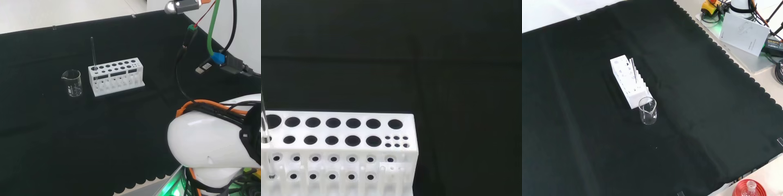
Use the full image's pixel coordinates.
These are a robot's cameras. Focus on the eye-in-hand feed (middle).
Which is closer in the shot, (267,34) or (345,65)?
(345,65)

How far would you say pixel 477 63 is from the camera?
0.829 meters

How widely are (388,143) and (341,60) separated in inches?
12.35

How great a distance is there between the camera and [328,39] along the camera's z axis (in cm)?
84.6

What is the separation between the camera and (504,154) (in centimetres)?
65.6

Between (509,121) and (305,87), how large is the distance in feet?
1.230

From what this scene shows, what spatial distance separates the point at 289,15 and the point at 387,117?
1.517 ft

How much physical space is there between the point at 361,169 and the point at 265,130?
13.9 centimetres

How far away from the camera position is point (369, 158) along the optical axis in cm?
54.3

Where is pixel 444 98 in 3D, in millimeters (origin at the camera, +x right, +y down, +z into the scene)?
(99, 2, 740)

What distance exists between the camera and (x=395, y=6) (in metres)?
0.976

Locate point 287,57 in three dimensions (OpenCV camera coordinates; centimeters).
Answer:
(-21.4, -8.3, 78.7)

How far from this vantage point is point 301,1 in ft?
3.127

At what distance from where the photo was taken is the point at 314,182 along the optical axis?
0.561 metres

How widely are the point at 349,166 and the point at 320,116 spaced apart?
0.083m

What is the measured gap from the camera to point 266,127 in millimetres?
508

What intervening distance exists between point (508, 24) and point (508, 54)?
12.7 cm

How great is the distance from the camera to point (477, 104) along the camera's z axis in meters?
0.736

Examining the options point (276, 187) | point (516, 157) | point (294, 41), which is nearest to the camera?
point (276, 187)

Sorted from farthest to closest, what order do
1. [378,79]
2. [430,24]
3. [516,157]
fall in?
[430,24], [378,79], [516,157]

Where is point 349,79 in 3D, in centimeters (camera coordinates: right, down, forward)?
(-8.2, -3.7, 75.6)

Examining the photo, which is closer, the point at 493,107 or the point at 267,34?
the point at 493,107

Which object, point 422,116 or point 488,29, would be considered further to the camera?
point 488,29
